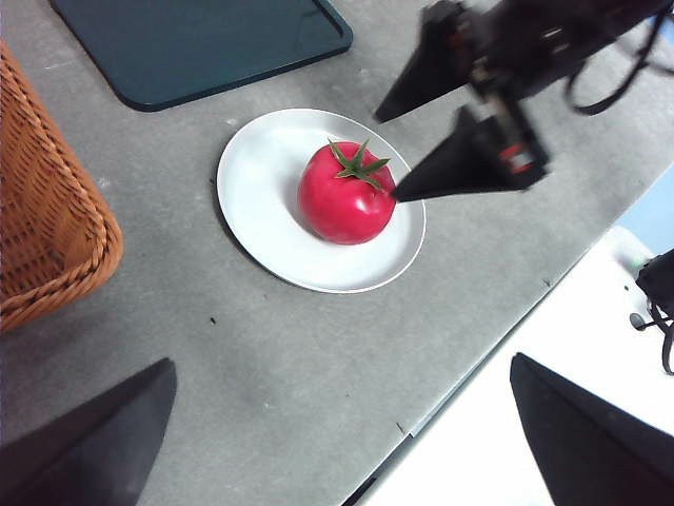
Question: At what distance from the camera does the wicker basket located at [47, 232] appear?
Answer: 32 cm

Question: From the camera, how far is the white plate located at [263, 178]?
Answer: 42 cm

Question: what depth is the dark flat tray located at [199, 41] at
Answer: 46 cm

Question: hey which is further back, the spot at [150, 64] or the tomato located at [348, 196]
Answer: The spot at [150, 64]

